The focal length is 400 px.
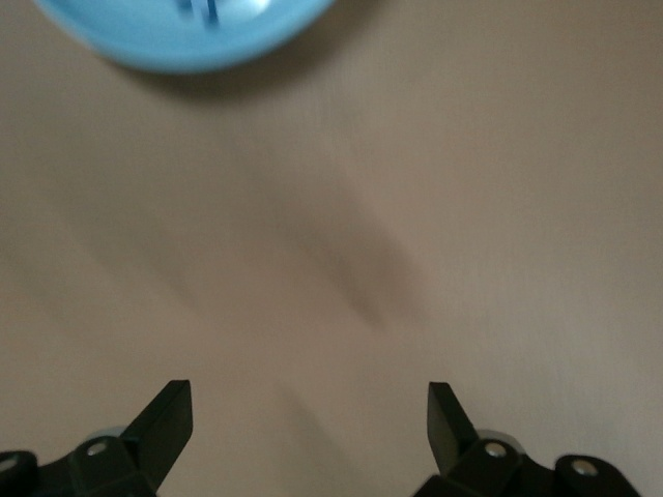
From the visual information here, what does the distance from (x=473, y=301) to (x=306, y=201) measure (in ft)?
0.33

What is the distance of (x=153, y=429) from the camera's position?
0.393 feet

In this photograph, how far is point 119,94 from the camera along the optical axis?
0.707 feet

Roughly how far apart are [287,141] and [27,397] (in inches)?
8.79

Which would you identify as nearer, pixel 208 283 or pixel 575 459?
pixel 575 459

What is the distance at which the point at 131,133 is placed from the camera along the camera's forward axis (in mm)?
217

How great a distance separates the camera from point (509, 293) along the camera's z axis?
20.2 centimetres

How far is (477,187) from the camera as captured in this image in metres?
0.20

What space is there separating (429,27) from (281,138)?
0.09 meters

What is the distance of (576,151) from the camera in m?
0.19

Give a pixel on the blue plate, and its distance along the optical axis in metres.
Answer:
(155,47), 0.194 metres

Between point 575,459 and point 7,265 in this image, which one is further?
point 7,265

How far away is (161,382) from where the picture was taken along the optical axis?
23.2 cm

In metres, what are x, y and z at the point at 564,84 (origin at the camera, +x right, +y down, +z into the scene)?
(0.108, -0.079, 0.187)

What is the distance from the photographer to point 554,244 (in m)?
0.20

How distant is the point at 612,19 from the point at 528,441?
0.21 metres

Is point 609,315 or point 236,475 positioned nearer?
point 609,315

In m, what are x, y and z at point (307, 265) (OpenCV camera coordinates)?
(-0.015, 0.007, 0.214)
